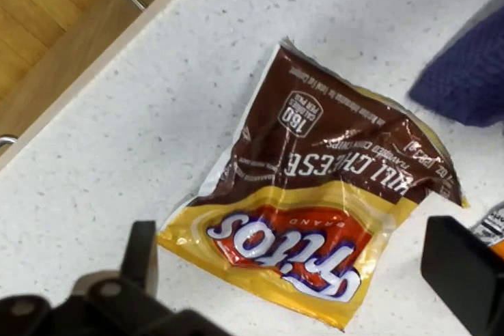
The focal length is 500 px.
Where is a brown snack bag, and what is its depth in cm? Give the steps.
Location: (333, 164)
Opposite edges: (261, 296), (386, 98)
Apparent span = sqrt((386 - 261)^2 + (296 - 98)^2) = 234 px
Actual span ≈ 12.3 cm
Depth = focal length * actual span / apparent span = 500 * 12.3 / 234 = 26.3 cm
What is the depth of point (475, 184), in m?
0.254
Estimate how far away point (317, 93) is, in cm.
22.3
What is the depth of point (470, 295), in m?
0.134
